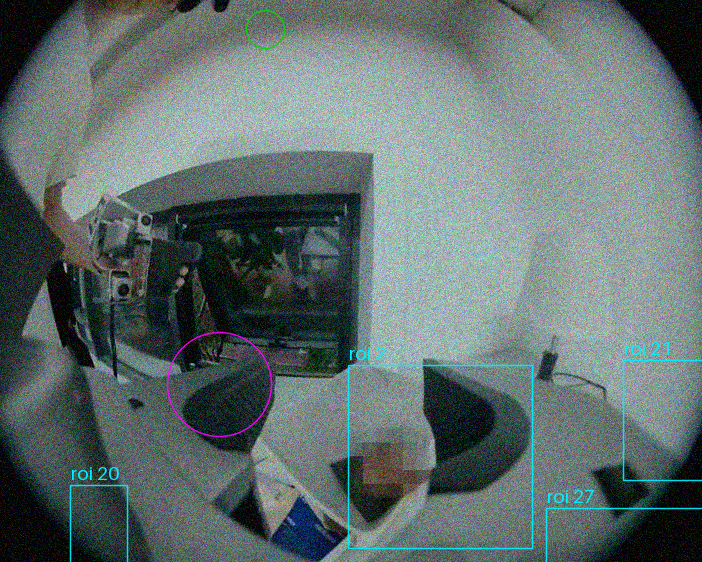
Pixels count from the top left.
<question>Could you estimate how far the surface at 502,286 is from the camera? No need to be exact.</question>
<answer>About 19 inches.</answer>
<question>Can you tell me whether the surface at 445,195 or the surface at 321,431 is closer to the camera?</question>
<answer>The surface at 321,431.</answer>
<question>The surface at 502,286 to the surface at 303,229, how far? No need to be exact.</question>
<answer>About 33 inches.</answer>
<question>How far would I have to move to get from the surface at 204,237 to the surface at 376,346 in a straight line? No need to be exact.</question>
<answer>About 40 inches.</answer>
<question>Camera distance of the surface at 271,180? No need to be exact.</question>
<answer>About 21 inches.</answer>
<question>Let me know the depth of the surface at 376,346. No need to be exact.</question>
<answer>About 18 inches.</answer>
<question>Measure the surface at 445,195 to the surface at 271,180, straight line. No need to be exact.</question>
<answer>About 23 inches.</answer>
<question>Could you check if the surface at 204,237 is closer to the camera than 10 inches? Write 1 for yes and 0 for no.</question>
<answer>0</answer>
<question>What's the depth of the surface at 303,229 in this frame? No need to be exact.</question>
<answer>About 31 inches.</answer>
